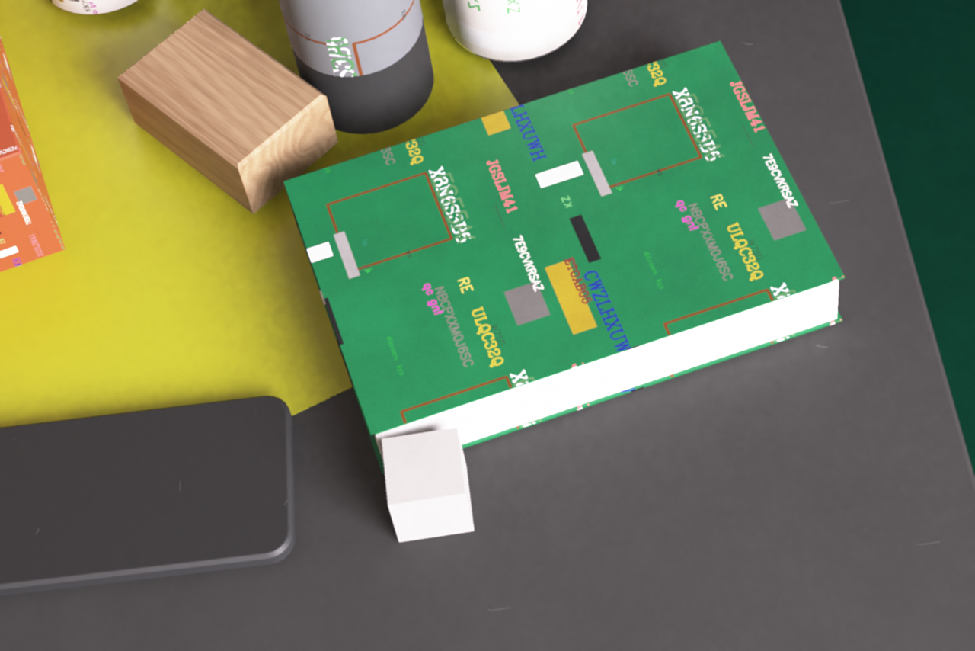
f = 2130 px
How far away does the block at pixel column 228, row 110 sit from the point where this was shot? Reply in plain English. The photo places the block at pixel column 228, row 110 at a depth of 93.6 centimeters.
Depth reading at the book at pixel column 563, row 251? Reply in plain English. The book at pixel column 563, row 251 is at a depth of 87.7 centimeters.
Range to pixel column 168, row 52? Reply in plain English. The estimated depth of pixel column 168, row 52 from the camera is 95.9 centimeters.
